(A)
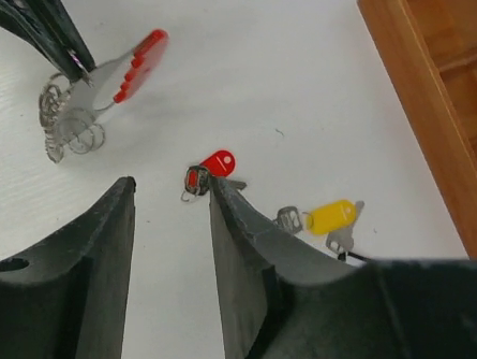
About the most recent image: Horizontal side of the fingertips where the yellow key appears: right
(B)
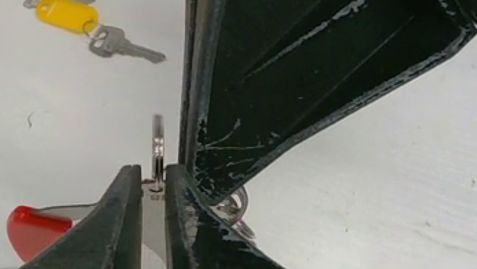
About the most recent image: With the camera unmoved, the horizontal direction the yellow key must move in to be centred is right.
